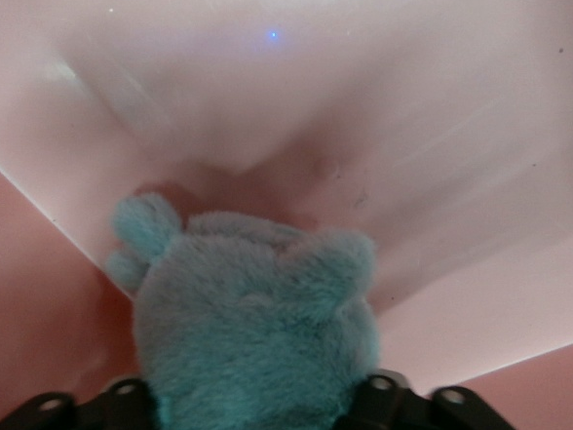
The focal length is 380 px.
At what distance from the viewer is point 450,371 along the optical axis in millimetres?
200

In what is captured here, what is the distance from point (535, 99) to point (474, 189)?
3.7 cm

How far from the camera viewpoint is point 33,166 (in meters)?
0.14

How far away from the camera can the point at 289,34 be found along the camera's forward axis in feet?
0.39

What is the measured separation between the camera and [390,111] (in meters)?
0.13

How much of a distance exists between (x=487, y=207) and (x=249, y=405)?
0.12m

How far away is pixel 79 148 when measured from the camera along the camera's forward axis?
13.8 centimetres

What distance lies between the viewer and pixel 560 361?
0.19 meters

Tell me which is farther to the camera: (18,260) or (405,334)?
(405,334)

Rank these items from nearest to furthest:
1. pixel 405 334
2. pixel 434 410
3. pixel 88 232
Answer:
pixel 434 410 → pixel 88 232 → pixel 405 334

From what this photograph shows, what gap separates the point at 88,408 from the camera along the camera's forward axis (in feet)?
0.36

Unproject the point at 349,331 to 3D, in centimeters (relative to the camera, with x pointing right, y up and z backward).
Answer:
(2.0, -3.7, -12.1)

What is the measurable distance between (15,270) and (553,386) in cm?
24.3

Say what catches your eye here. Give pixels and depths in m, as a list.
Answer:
- teal plush toy (255, 335): 0.114 m
- pink bin (432, 111): 0.131 m

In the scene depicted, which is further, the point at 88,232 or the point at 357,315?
the point at 88,232

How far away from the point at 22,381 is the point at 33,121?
0.09 meters

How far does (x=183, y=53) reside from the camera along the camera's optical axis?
0.12 meters

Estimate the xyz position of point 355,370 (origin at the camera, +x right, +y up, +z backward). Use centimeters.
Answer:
(2.2, -4.9, -12.0)
